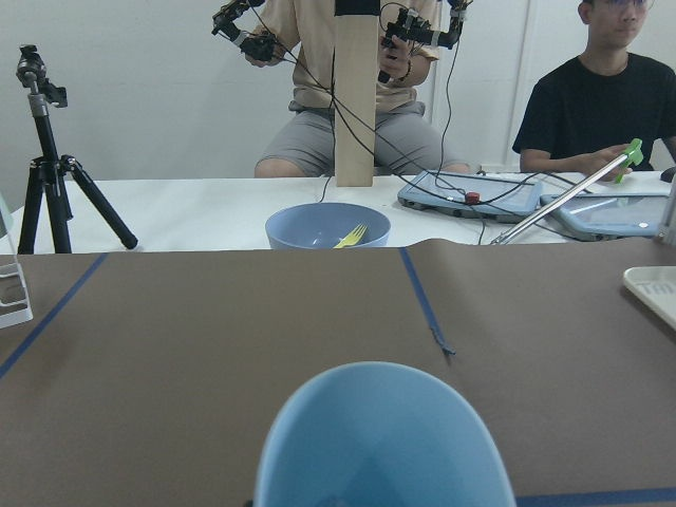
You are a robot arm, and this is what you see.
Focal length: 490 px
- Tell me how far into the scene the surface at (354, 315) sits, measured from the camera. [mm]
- 522 mm
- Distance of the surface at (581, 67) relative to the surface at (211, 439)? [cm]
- 164.2 cm
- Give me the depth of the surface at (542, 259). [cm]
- 64.2 cm
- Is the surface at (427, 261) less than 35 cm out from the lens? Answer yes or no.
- no
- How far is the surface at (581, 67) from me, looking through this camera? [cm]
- 155.3 cm
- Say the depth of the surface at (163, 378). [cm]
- 42.9 cm
